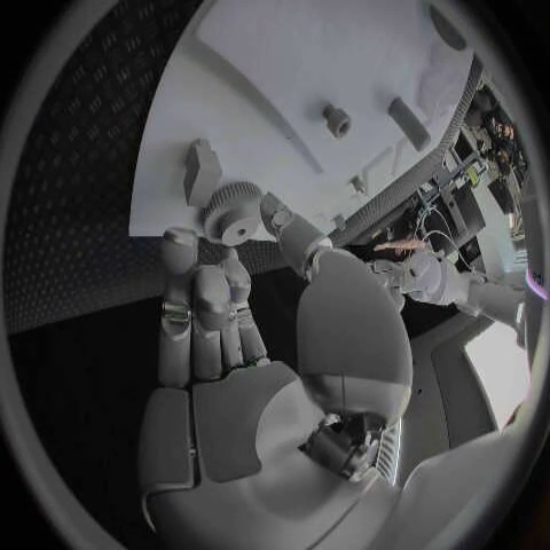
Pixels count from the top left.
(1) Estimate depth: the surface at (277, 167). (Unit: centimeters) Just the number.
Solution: 11.4
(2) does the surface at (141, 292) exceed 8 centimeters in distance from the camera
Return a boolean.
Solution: true
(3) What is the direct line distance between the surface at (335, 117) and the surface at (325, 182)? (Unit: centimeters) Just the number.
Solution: 10.3
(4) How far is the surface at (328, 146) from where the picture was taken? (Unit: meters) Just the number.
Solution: 0.103
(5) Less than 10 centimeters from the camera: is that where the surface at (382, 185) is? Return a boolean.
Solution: false
